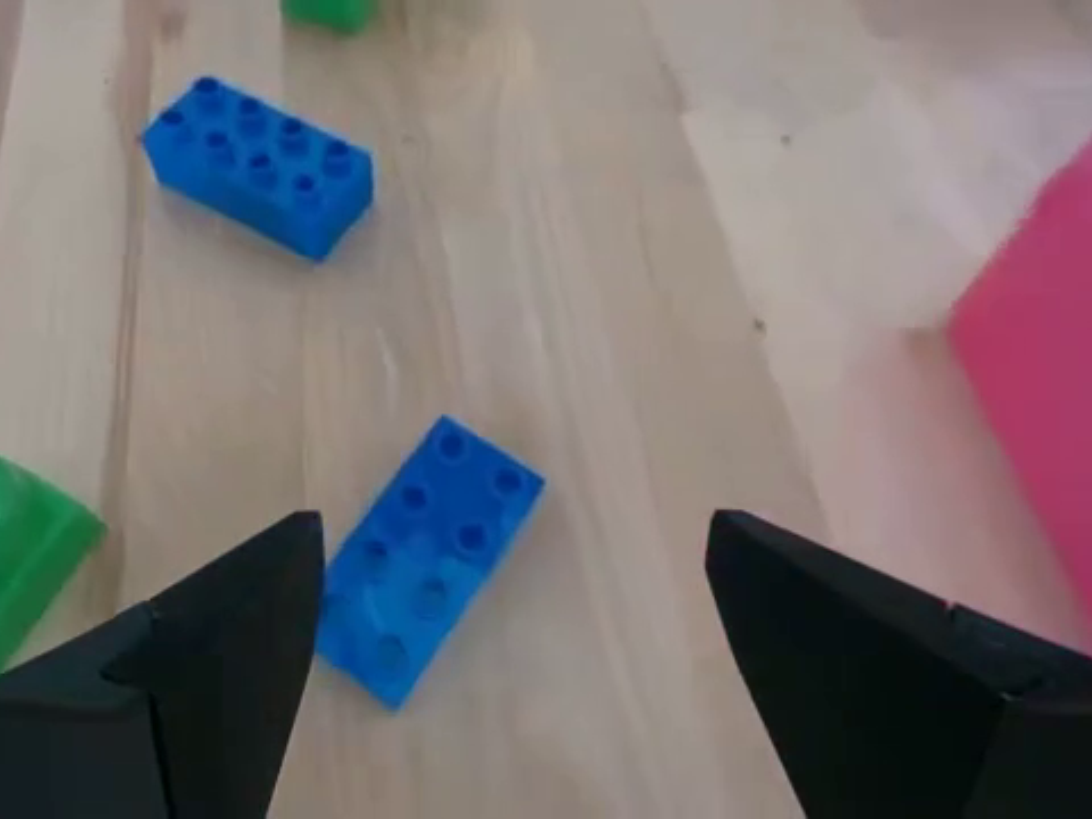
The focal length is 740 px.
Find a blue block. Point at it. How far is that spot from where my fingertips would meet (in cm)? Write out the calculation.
Where the fingertips would meet: at (514, 540), depth ~ 10.9 cm
Blue block: at (431, 558), depth ~ 16.3 cm
Ahead = object depth - fingertip depth = 16.3 - 10.9 = 5.4 cm
Right of the fingertips ~ -1.3 cm
Down from the fingertips ~ 1.3 cm
Straight-line distance = sqrt(ahead**2 + right**2 + down**2) = sqrt(5.4**2 + (-1.3)**2 + 1.3**2) = 5.7 cm
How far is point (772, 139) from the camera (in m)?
0.252
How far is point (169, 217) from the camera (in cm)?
22.4
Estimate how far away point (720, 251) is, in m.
0.230
